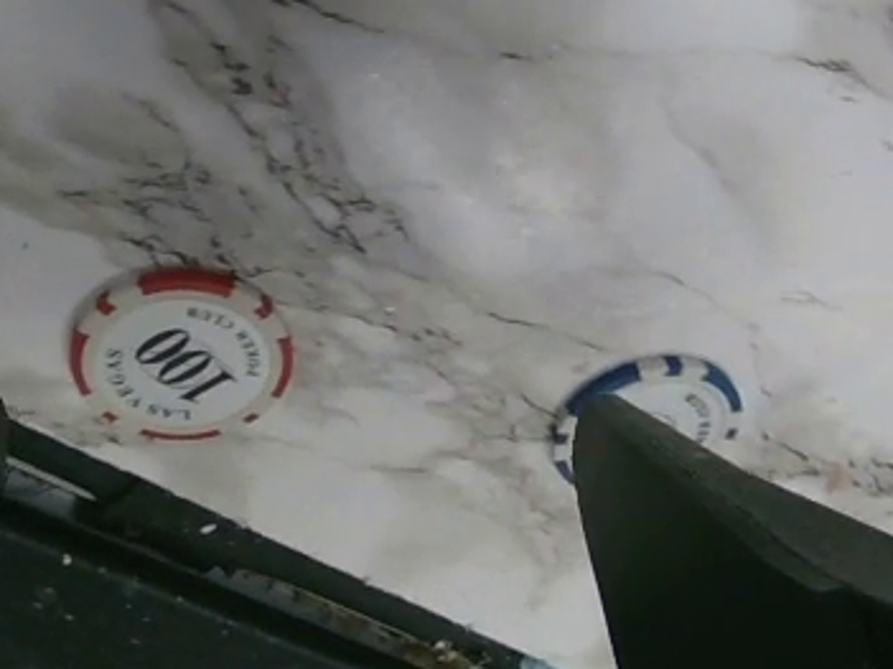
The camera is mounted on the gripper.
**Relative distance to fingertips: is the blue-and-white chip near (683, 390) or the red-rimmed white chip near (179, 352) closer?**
the red-rimmed white chip

